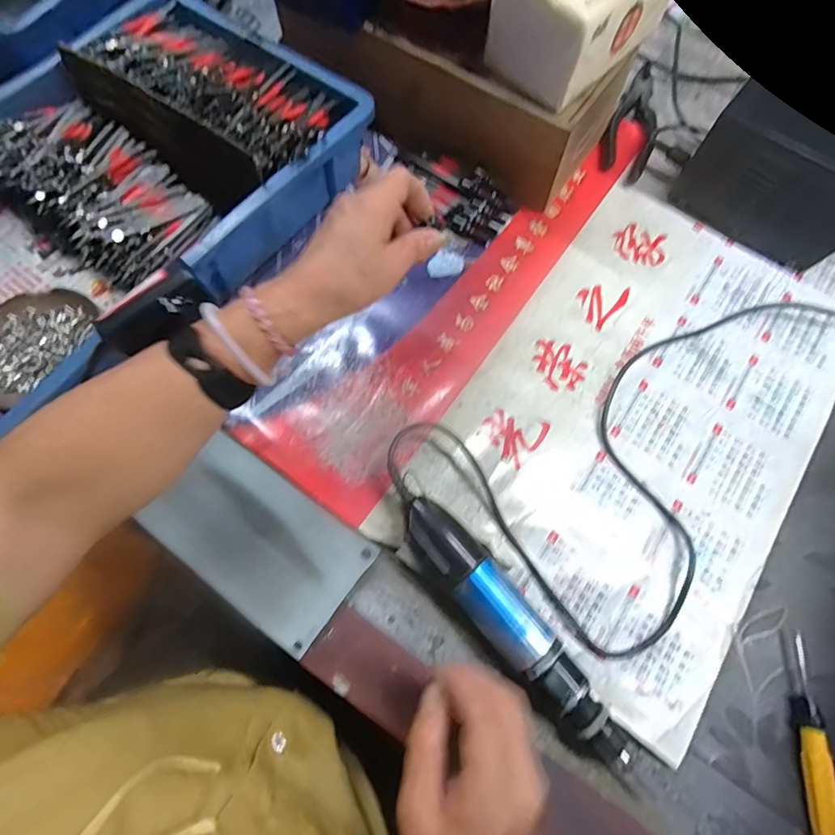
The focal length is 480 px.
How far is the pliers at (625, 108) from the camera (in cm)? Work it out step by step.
Opposite edges: (651, 64), (601, 169)
Real span across the view ≈ 12.8 cm
Apparent span = √((651 - 601)² + (169 - 64)²) = 116 px
Distance from the camera = focal length × real span / apparent span = 480 × 12.8 / 116 = 53.0 cm
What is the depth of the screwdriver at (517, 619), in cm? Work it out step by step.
Opposite edges: (406, 505), (631, 768)
Real span across the view ≈ 24.5 cm
Apparent span = √((631 - 406)² + (768 - 505)²) = 346 px
Distance from the camera = focal length × real span / apparent span = 480 × 24.5 / 346 = 34.0 cm
